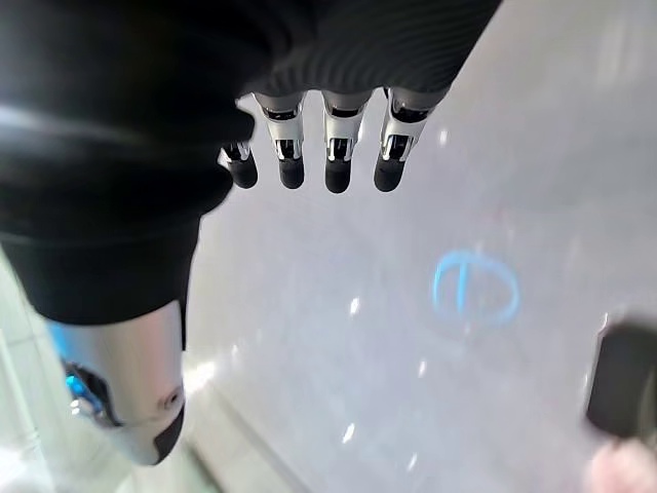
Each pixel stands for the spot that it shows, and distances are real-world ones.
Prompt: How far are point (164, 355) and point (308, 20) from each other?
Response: 74 mm.

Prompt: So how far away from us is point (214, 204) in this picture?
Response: 63 mm.

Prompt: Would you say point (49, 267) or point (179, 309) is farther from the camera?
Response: Point (179, 309).

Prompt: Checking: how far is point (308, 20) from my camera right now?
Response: 60 mm.

